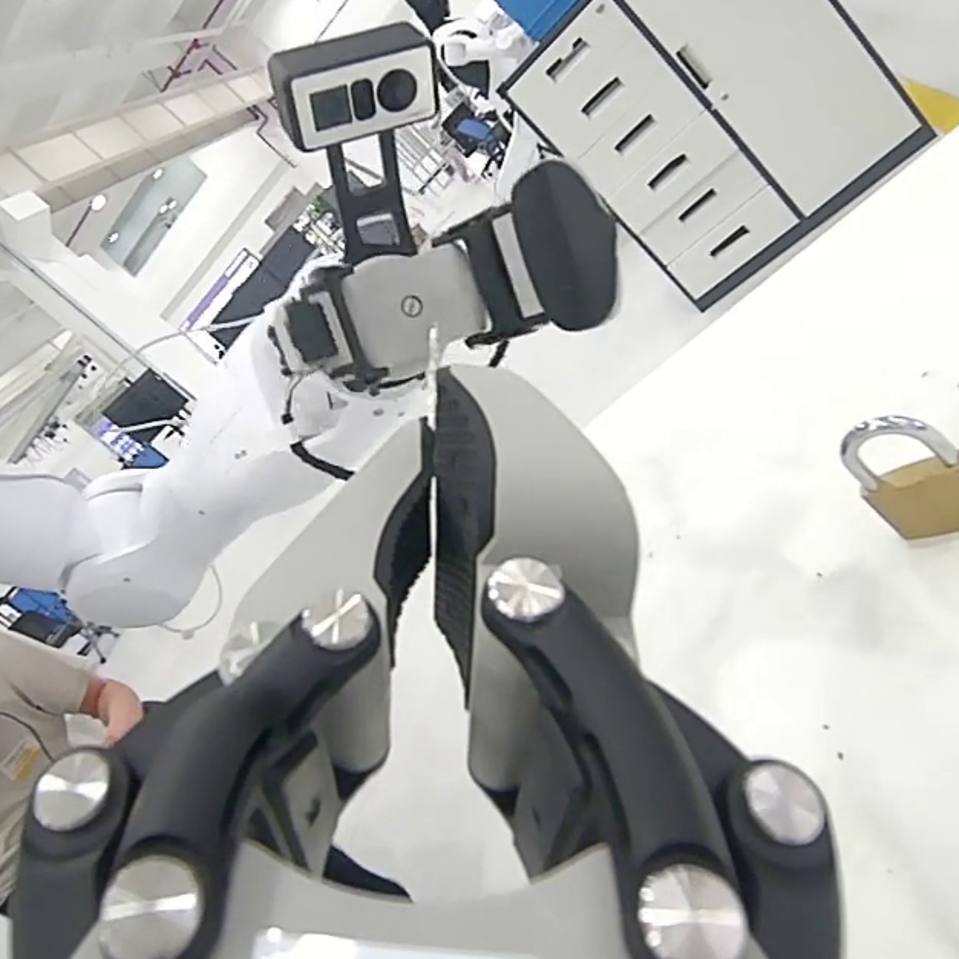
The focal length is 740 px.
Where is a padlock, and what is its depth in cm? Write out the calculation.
Location: (924, 481)
Opposite edges: (884, 520), (955, 446)
Apparent size = √((955 − 884)² + (520 − 446)²) = 103 px
Physical size ≈ 4.1 cm
Distance from the camera = focal length × physical size ÷ apparent size = 740 × 4.1 ÷ 103 = 29.5 cm
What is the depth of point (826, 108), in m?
1.737
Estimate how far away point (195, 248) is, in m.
5.487
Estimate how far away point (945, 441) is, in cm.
27.3
